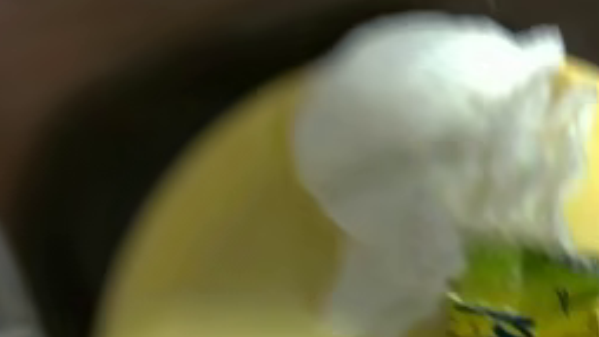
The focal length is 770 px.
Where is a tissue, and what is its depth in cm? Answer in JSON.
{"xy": [442, 126], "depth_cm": 19.9}
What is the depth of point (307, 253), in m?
0.223
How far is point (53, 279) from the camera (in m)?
0.219
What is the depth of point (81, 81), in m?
0.234
